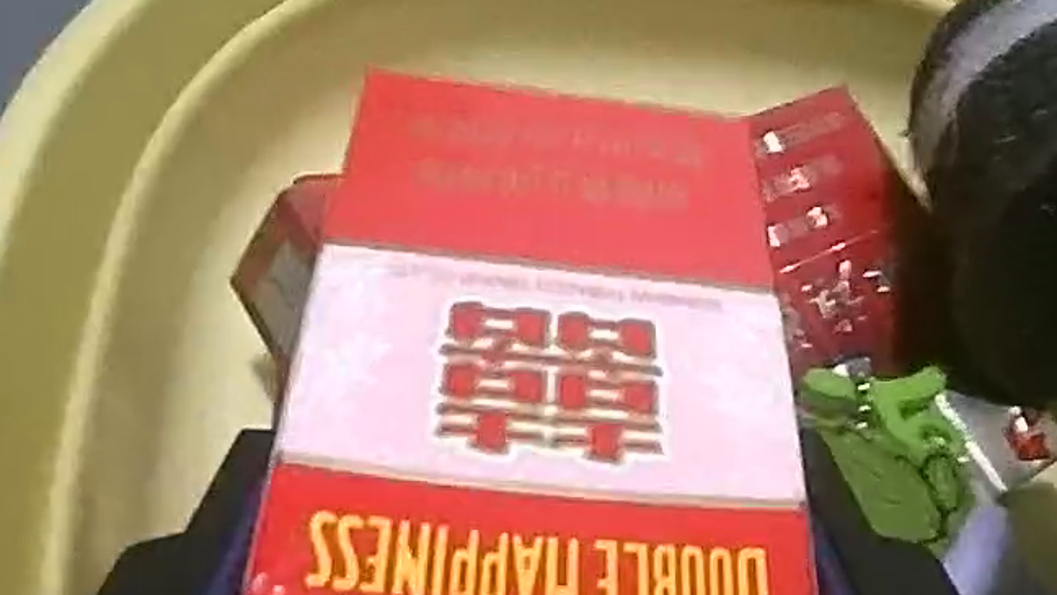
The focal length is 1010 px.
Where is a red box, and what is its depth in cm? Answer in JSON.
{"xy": [527, 548], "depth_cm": 8.9}
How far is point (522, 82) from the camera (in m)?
0.204
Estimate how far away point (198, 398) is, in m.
0.166
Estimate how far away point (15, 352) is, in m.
0.144
